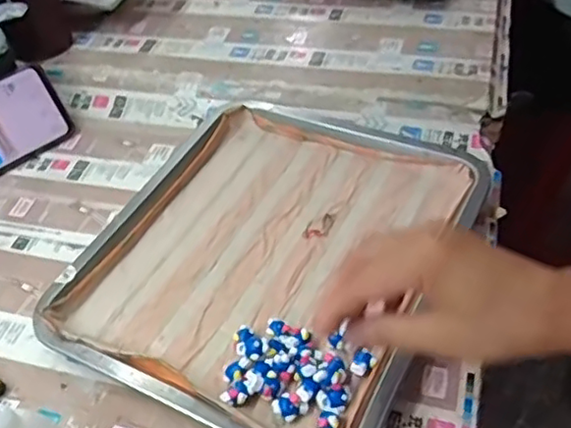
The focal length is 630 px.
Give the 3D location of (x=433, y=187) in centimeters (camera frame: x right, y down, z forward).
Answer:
(12.4, -2.1, 54.5)

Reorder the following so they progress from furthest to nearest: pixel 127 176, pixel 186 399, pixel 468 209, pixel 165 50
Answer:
pixel 165 50
pixel 127 176
pixel 468 209
pixel 186 399

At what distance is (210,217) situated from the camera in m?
0.53

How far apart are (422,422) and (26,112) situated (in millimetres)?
448

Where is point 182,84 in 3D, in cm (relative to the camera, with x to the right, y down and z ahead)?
(-10.5, -12.9, 64.2)

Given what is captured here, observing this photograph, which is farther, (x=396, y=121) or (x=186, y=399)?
(x=396, y=121)

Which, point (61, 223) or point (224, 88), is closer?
point (61, 223)

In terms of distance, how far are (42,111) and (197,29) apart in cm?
19.9

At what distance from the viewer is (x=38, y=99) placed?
60.0 centimetres

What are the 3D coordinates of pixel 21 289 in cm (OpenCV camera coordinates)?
(-21.1, 6.0, 48.9)

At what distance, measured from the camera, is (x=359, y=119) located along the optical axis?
0.59 metres

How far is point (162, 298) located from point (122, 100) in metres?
0.26

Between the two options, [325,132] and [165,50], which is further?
[165,50]

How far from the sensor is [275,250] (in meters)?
0.51

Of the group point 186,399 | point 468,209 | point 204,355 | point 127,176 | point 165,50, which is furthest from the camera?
point 165,50

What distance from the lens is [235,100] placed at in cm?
62.0

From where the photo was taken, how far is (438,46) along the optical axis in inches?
25.28

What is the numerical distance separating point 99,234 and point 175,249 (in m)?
0.07

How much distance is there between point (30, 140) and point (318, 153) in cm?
27.3

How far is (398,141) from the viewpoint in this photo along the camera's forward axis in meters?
0.56

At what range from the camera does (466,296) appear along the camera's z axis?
12.64 inches

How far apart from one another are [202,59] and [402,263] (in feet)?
1.33

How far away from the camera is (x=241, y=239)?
20.32 inches
